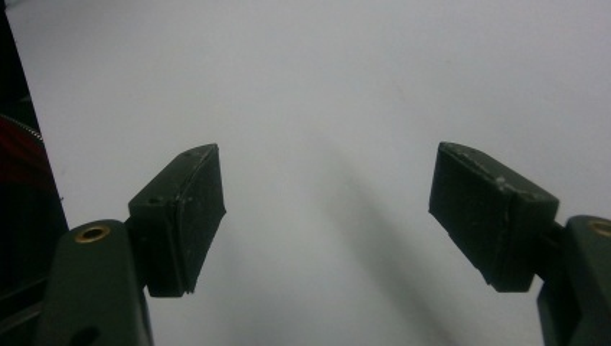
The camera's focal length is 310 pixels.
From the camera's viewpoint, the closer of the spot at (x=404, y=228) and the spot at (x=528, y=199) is the spot at (x=528, y=199).
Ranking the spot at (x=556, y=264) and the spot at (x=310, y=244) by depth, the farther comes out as the spot at (x=310, y=244).
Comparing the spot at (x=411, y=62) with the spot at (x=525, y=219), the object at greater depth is the spot at (x=411, y=62).
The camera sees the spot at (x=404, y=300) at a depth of 12.8 centimetres.
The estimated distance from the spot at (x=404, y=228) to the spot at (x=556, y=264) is 7.6 centimetres.
